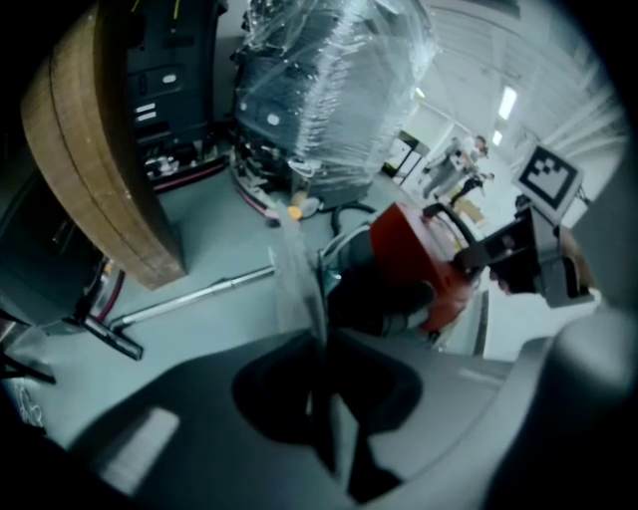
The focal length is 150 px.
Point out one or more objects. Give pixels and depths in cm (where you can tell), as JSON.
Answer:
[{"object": "dust bag", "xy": [296, 279]}, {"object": "metal wand", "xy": [200, 296], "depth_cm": 38.9}]

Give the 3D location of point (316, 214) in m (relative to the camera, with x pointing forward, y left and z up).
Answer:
(0.767, 0.019, 0.217)

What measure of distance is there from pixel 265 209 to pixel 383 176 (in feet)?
4.926

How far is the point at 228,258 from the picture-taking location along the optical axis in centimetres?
49.7

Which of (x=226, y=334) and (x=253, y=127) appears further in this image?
(x=253, y=127)

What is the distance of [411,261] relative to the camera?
0.514 ft

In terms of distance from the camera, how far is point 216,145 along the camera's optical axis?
66.3cm

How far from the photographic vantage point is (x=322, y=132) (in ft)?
1.283

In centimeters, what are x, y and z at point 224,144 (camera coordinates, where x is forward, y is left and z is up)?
(72.1, 59.8, 70.0)

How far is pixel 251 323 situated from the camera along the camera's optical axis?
420 millimetres

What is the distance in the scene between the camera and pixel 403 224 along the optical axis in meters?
0.171

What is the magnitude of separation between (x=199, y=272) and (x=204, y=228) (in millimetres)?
197

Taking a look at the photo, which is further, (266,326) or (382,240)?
(266,326)

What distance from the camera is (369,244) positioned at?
8.39 inches

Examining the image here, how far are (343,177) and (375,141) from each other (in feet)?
0.701

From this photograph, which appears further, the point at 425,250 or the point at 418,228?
the point at 418,228

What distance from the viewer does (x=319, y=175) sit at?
0.536 m

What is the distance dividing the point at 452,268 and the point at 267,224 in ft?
2.111
